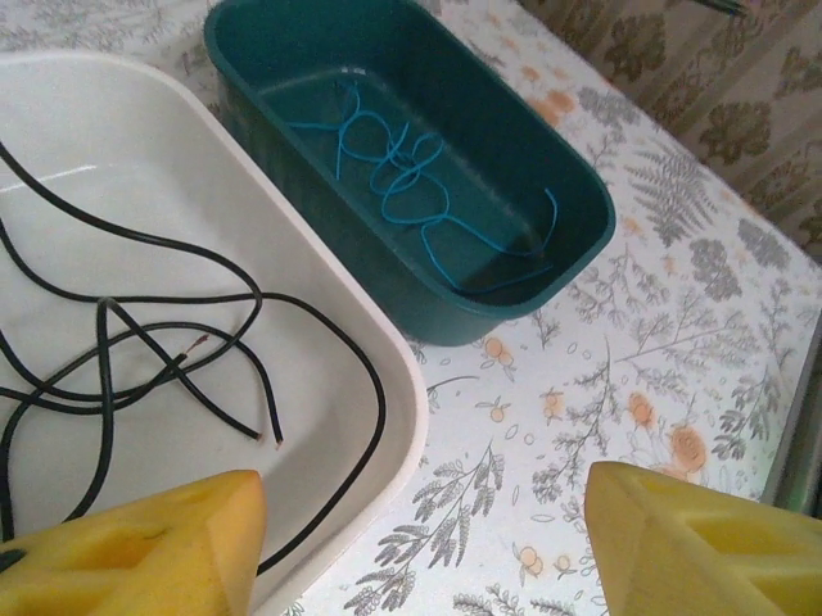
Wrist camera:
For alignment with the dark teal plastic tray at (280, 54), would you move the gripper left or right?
Left.
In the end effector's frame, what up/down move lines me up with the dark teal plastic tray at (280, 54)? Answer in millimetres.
80 mm up.
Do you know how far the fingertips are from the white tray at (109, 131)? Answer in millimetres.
Roughly 253 mm.
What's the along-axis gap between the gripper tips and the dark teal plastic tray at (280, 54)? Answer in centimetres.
Roughly 29.5 cm.
